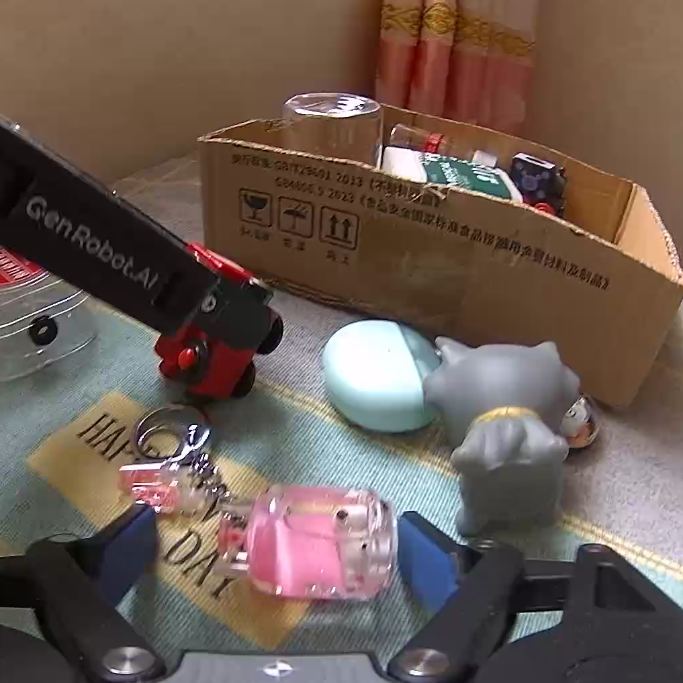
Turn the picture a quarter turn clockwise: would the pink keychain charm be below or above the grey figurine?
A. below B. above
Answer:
B.
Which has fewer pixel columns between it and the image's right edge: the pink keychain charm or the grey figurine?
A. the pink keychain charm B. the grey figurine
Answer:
B.
